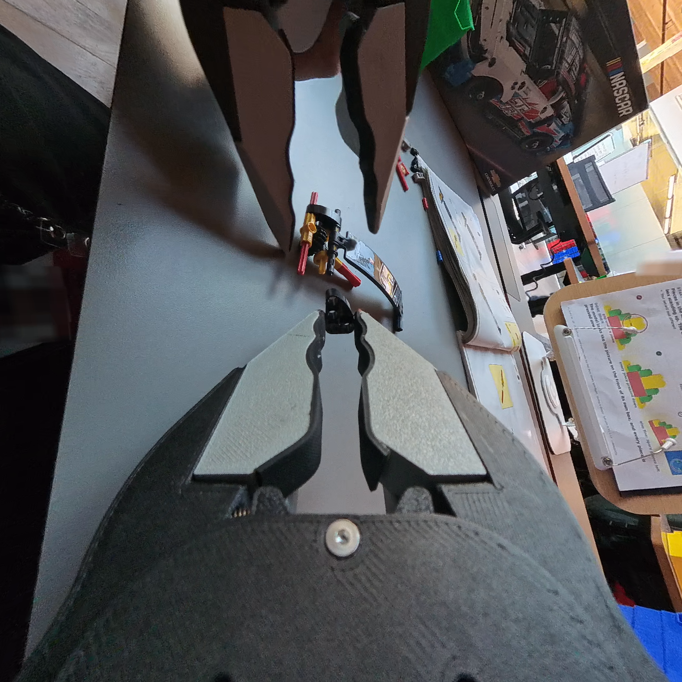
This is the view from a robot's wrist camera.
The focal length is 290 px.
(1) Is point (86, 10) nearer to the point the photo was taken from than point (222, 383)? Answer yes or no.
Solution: no
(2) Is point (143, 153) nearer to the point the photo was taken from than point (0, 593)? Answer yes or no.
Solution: no
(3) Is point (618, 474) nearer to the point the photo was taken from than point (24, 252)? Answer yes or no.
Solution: no
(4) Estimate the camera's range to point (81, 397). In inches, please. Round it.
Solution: 4
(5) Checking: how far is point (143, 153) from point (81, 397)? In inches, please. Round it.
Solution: 5
